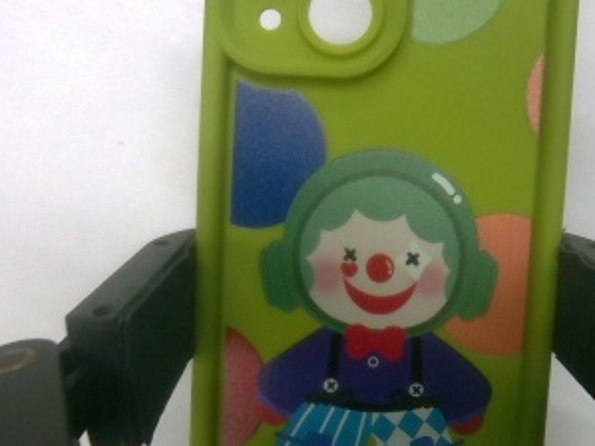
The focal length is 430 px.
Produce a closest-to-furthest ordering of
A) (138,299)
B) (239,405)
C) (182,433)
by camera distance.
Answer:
(138,299), (239,405), (182,433)

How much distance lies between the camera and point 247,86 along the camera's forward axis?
0.080 metres

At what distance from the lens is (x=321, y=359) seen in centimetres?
8.1

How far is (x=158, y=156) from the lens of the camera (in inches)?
5.95

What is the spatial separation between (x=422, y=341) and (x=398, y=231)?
2.1 centimetres

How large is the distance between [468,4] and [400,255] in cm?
4.7

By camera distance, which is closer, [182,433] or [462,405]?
[462,405]

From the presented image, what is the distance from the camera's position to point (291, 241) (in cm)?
8.0

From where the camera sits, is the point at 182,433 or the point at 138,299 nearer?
the point at 138,299

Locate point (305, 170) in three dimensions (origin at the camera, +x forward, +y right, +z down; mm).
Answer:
(80, 2, -10)

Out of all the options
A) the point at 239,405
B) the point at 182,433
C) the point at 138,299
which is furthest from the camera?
the point at 182,433

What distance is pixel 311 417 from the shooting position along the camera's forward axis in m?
0.082

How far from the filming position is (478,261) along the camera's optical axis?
0.253 feet

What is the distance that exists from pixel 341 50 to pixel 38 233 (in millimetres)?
127

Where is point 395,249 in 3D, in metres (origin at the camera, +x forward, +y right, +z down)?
(0.078, 0.018, 0.005)

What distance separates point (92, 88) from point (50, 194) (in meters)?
0.039

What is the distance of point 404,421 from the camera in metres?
0.080

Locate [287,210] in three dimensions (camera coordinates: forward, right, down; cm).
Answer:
(8.1, -0.2, -0.2)

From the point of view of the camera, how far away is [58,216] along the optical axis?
0.503 feet

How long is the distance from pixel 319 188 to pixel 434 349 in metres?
0.037

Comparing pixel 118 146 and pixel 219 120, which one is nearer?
pixel 219 120

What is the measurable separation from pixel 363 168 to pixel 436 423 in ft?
0.165

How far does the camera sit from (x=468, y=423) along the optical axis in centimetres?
8.0
